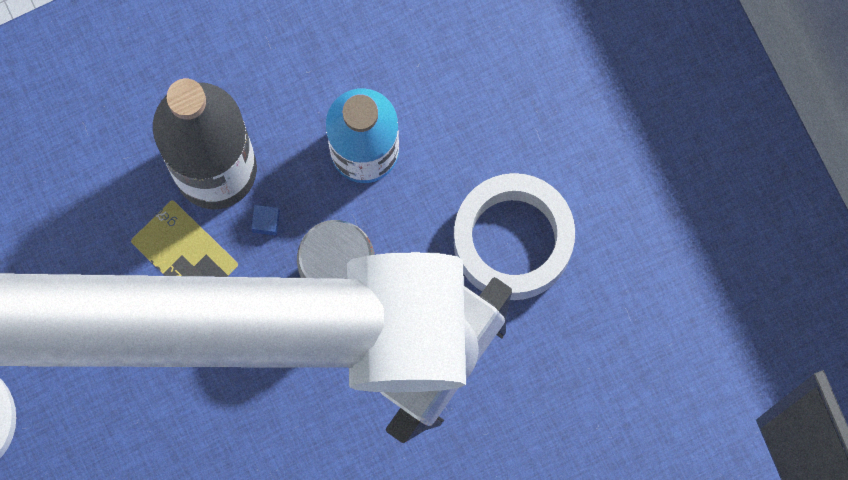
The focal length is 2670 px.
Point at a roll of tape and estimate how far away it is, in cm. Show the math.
Location: (524, 193)
Endpoints: (456, 219), (571, 252)
Span in pixels = sqrt((571 - 456)^2 + (252 - 219)^2) = 120 px
True span ≈ 10.5 cm
Depth = focal length * true span / span in pixels = 2670 * 10.5 / 120 = 233.6 cm
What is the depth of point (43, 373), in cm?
239.1
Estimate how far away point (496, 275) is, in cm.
235.7
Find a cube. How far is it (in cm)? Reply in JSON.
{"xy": [265, 220], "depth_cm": 239.2}
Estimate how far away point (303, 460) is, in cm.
237.9
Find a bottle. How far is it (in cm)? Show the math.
Location: (205, 144)
Endpoints: (163, 157), (245, 128)
Span in pixels = sqrt((245 - 163)^2 + (157 - 128)^2) = 87 px
True span ≈ 7.3 cm
Depth = focal length * true span / span in pixels = 2670 * 7.3 / 87 = 224.0 cm
